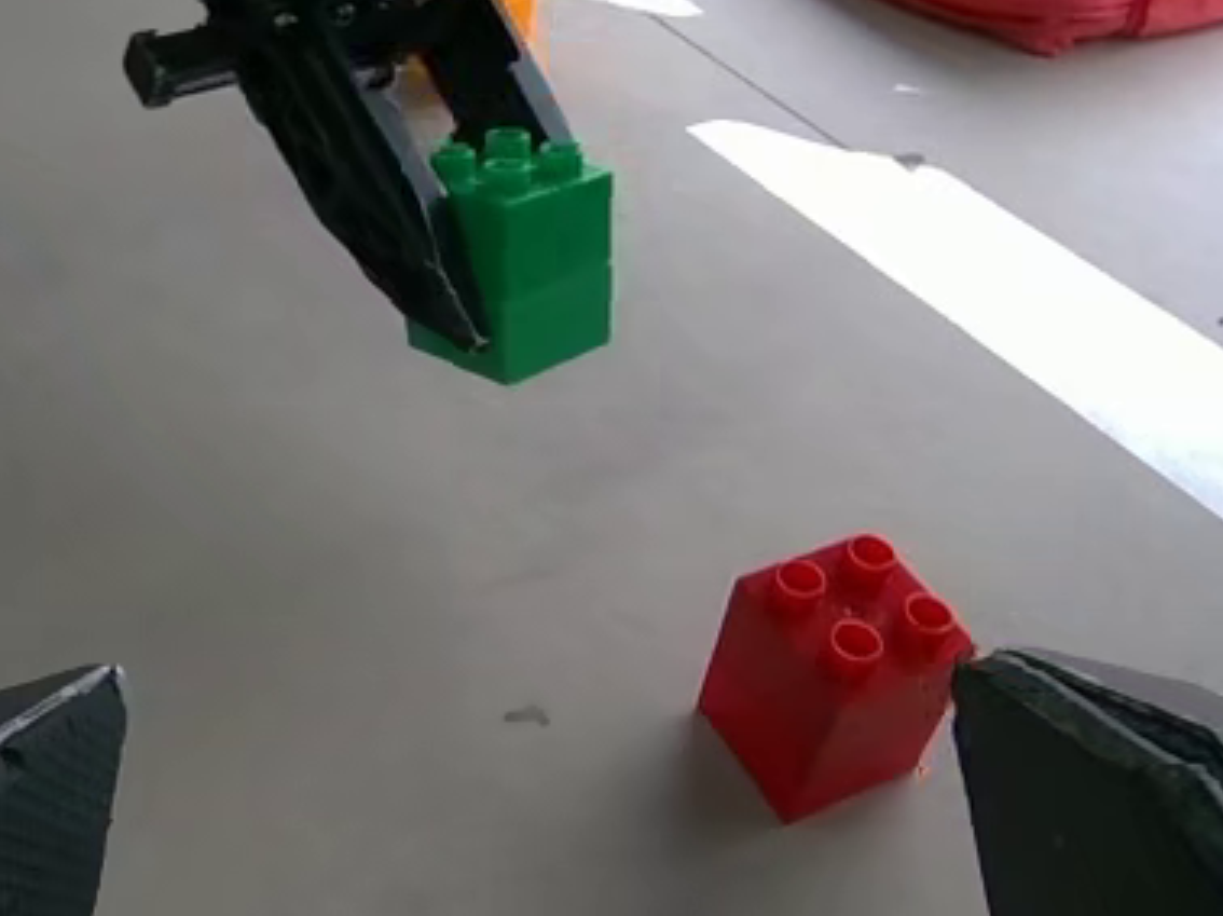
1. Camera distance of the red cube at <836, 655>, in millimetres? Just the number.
207
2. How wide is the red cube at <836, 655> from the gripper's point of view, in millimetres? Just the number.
46
